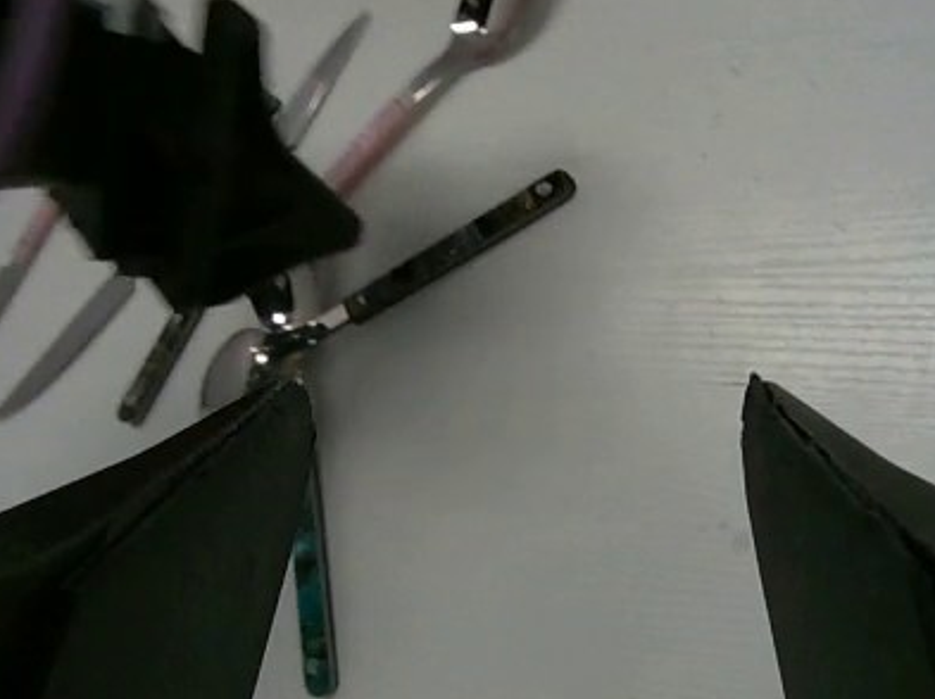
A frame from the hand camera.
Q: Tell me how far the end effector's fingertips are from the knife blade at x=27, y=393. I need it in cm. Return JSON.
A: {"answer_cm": 44.7}
